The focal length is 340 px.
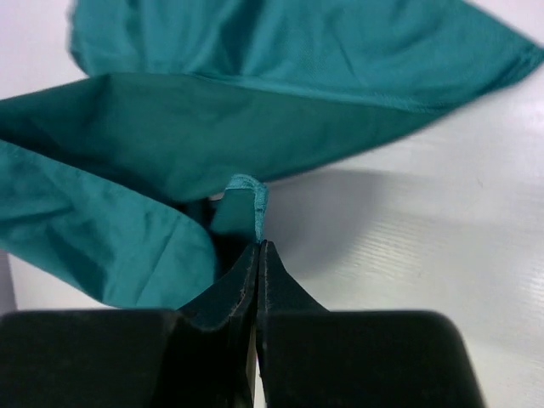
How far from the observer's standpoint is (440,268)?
0.685 ft

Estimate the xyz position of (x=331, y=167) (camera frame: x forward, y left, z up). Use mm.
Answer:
(237, -40, 27)

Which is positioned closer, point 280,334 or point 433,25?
point 280,334

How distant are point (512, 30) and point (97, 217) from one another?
28.6 centimetres

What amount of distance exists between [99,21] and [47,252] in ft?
0.738

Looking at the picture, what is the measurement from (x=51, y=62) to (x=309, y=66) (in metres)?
0.359

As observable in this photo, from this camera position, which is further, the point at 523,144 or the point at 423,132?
the point at 423,132

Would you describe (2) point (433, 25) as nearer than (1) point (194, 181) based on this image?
Yes

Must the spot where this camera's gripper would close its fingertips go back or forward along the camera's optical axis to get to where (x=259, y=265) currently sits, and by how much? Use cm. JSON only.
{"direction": "back", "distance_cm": 3.5}

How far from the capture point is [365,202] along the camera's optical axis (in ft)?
0.747

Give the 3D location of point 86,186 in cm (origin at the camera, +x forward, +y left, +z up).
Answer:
(25.3, 14.2, 1.5)

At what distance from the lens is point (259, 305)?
0.082 m

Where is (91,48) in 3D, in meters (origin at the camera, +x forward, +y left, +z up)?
(0.327, 0.179, 0.155)

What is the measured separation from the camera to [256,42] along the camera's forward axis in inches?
9.48

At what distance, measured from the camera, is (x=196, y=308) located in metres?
0.078

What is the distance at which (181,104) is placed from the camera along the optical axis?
0.877 feet

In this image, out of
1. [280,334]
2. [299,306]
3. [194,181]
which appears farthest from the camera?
[194,181]

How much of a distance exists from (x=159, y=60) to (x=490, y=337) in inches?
12.51

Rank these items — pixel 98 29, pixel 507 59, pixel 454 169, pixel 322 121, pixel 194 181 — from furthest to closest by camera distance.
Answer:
pixel 98 29
pixel 194 181
pixel 322 121
pixel 454 169
pixel 507 59

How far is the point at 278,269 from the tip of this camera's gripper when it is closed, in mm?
41

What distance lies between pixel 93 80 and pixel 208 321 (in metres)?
0.278

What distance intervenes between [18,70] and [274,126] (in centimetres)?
43.4

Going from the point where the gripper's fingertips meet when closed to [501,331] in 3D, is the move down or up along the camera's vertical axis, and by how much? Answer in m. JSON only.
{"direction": "down", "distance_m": 0.055}

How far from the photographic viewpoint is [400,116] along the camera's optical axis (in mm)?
200

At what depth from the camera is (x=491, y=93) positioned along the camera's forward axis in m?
0.177

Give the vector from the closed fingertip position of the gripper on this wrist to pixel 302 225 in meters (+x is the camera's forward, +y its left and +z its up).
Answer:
(0.110, -0.027, 0.004)

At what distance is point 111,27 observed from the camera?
31.3cm
